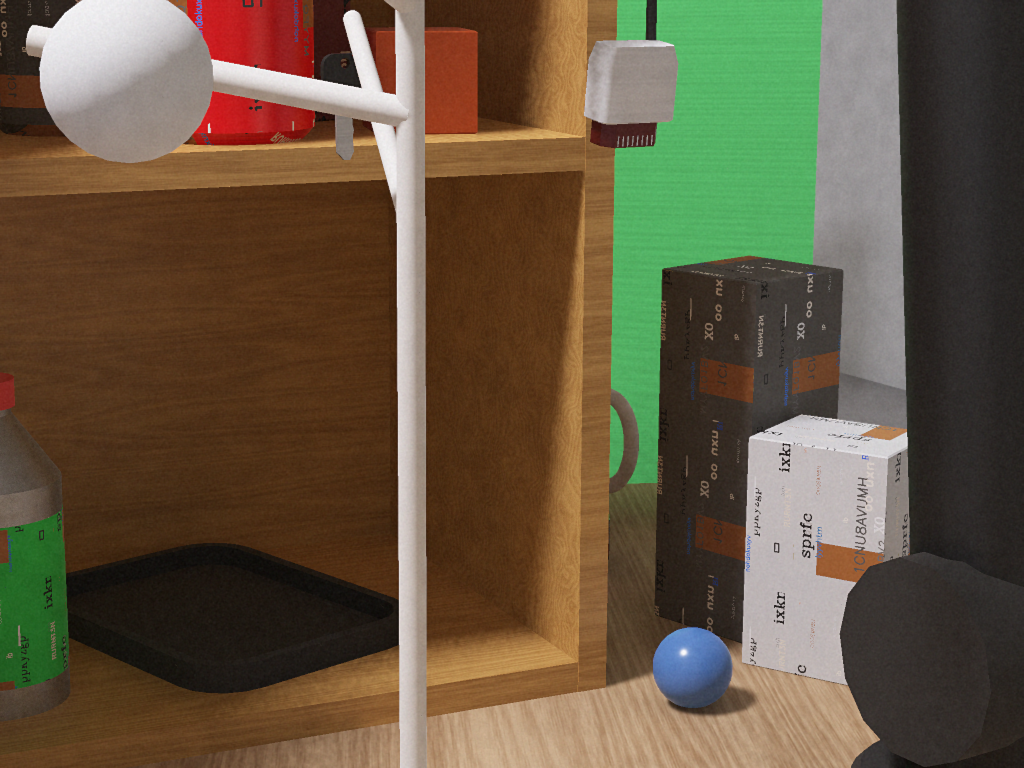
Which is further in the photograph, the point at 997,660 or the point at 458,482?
the point at 458,482

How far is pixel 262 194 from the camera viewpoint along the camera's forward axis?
1.171 metres

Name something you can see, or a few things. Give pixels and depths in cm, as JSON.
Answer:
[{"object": "ball", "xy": [126, 78], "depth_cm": 48.7}, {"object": "plug", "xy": [630, 91], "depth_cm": 67.2}]

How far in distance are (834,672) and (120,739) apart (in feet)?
1.195

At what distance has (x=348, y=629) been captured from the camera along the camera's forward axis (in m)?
1.031

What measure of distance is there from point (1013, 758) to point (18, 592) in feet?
1.475

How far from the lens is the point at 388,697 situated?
3.228ft

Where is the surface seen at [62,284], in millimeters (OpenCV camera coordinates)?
(-251, -56, 1131)

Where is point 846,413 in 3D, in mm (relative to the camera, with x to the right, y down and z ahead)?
(838, 74, 5077)

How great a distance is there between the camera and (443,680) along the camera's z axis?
1000mm

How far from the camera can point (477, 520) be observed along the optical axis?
3.697 ft

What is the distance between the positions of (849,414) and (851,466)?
13.466ft

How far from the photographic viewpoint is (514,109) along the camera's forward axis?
103.9 cm

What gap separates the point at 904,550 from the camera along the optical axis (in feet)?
3.412

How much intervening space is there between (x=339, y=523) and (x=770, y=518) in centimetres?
30.3

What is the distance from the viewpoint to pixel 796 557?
41.08 inches

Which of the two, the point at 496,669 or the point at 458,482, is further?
the point at 458,482

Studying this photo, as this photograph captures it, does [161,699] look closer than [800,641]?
Yes
